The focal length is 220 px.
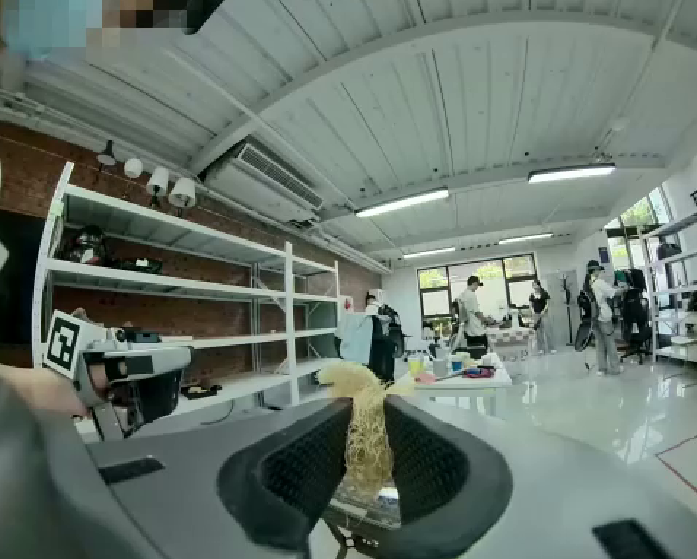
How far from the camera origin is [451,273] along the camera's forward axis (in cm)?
530.5

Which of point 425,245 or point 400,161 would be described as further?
point 425,245

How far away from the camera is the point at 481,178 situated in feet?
7.70

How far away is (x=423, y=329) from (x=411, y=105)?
4.92 m

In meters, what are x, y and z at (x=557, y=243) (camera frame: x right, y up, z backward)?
(5.104, 0.961, -4.019)

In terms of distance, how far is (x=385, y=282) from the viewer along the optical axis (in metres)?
5.74

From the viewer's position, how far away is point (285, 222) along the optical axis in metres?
3.12

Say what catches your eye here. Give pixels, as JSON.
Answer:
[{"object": "table", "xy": [376, 510]}]

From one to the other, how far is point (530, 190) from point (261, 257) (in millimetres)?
3837

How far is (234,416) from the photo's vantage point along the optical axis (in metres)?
1.94

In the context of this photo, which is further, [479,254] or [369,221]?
[479,254]

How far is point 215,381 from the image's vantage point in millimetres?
1826

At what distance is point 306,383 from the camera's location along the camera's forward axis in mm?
2989

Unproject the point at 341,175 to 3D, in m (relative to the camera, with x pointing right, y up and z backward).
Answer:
(-0.097, 1.301, -2.638)

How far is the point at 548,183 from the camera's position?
229.6cm

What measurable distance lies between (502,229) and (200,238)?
15.466 feet

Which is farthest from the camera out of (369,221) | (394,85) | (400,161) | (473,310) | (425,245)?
(425,245)

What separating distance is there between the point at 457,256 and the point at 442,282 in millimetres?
783
